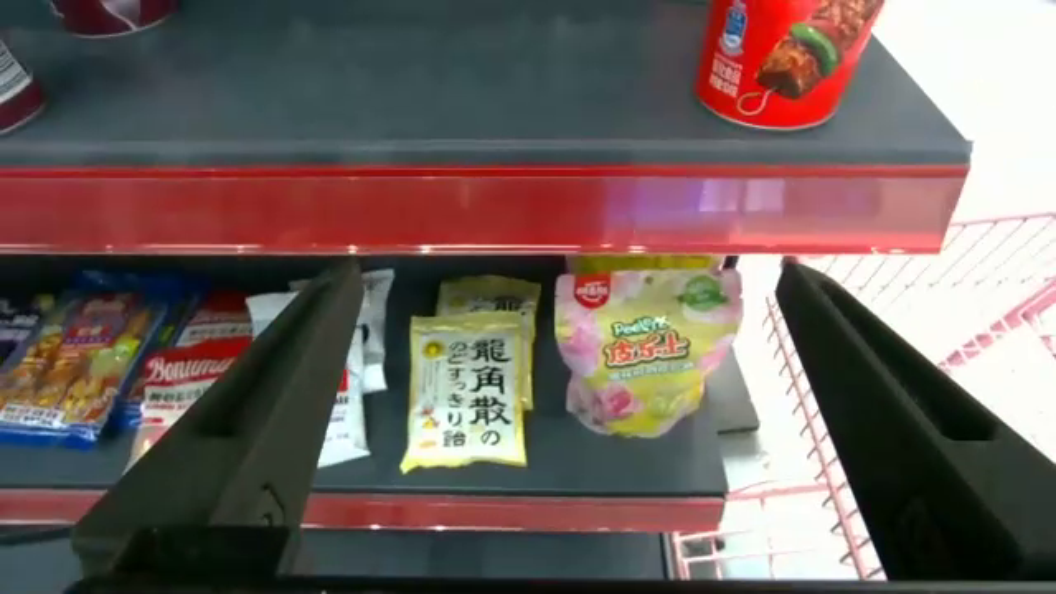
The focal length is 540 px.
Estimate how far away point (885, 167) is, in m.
0.229
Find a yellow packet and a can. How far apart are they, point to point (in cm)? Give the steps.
Yellow packet: pixel (467, 347), depth ≈ 63.7 cm
Can: pixel (782, 43), depth ≈ 21.5 cm
Offset across the image ≈ 23.2 cm
Depth offset = 63.7 - 21.5 = 42.2 cm
Straight-line distance = √(offset across the image² + depth offset²) = √(23.2² + 42.2²) = 48.2 cm
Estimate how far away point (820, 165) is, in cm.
23.0
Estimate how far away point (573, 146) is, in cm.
23.2
